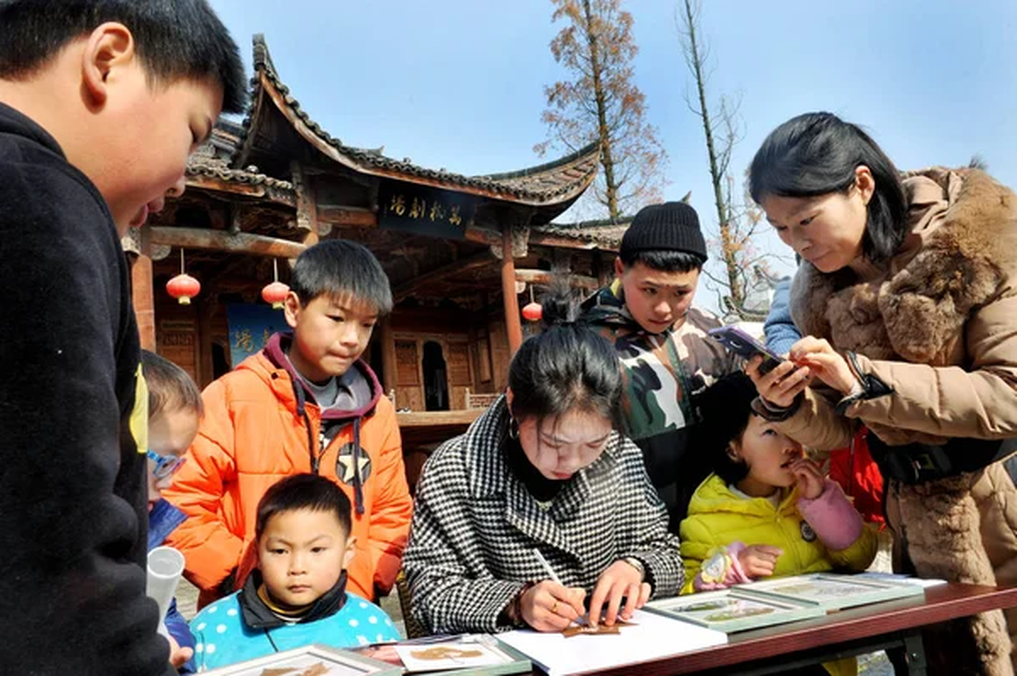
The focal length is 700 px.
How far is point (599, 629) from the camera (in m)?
1.644
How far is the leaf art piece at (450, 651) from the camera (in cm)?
150.3
